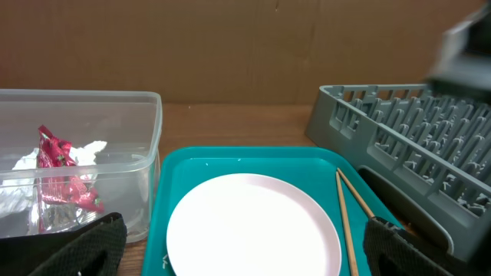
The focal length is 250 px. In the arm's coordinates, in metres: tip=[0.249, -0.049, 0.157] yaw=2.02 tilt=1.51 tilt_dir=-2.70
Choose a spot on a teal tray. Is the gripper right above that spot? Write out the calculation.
Teal tray: at (326, 170)
Spot straight below the gripper: below the picture
Gap right in the picture: about 0.154 m
Gap up in the picture: about 0.272 m
Picture right, in the arm's axes = (cos(yaw), sin(yaw)) = (cos(2.02), sin(2.02)) = (-0.434, 0.901)
Picture up, in the arm's axes = (-sin(yaw), cos(yaw)) = (-0.901, -0.434)
Move = gap right * picture right + gap up * picture up = 0.154 * (-0.434, 0.901) + 0.272 * (-0.901, -0.434) = (-0.312, 0.021) m
Goal = tip + move = (0.249, -0.049) + (-0.312, 0.021) = (-0.063, -0.028) m
Length of the move = sqrt((-0.312)^2 + 0.021^2) = 0.313 m
Lined up (within 0.02 m)? 0.313 >= 0.02, so no
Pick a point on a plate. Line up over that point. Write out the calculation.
Plate: at (253, 222)
Spot straight below the gripper: below the picture
Gap right in the picture: about 0.028 m
Gap up in the picture: about 0.145 m
Picture right, in the arm's axes = (cos(yaw), sin(yaw)) = (cos(2.02), sin(2.02)) = (-0.434, 0.901)
Picture up, in the arm's axes = (-sin(yaw), cos(yaw)) = (-0.901, -0.434)
Move = gap right * picture right + gap up * picture up = 0.028 * (-0.434, 0.901) + 0.145 * (-0.901, -0.434) = (-0.143, -0.038) m
Goal = tip + move = (0.249, -0.049) + (-0.143, -0.038) = (0.106, -0.087) m
Length of the move = sqrt((-0.143)^2 + (-0.038)^2) = 0.148 m
Lined up before moving (within 0.02 m)? 0.148 >= 0.02, so no
